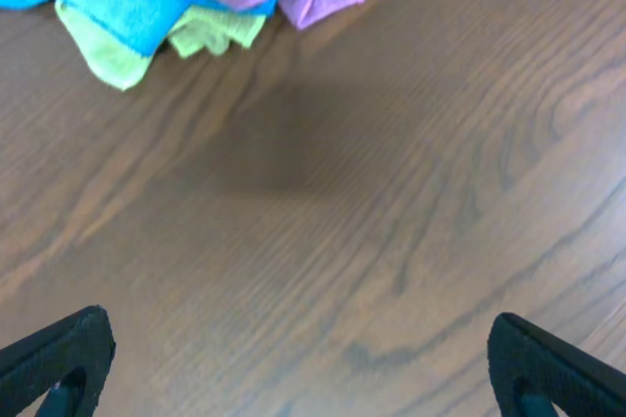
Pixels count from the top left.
[request] What planar move lines the claw up with the cloth @ (208, 27), no forward motion? Use millimeters. Use a full sentence.
[reply] Getting the TCP in line with the cloth @ (208, 27) takes 69 mm to the left and 67 mm up.
[request] How far must the jaws travel forward to reach the level of the cloth @ (208, 27)? Use millimeters. Use a full sentence.
[reply] The along-axis distance from the fingertips to the cloth @ (208, 27) works out to 249 mm.
